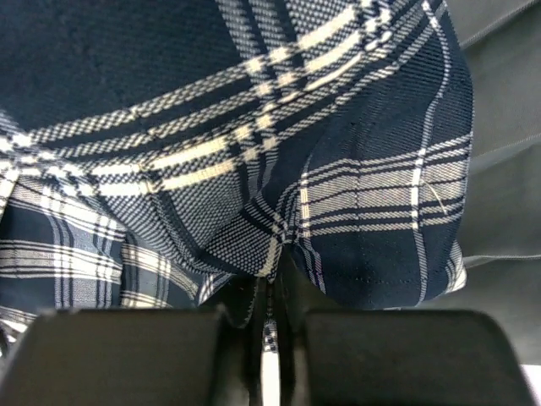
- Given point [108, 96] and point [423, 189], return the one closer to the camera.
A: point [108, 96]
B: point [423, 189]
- A
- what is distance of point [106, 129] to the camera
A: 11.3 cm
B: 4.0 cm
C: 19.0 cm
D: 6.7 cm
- D
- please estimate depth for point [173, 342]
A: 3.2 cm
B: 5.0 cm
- A
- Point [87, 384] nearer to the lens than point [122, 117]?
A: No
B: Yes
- B
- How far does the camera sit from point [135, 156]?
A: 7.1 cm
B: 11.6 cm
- A
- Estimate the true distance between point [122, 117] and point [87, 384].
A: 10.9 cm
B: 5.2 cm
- B
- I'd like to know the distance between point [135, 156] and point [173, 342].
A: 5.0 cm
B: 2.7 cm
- A
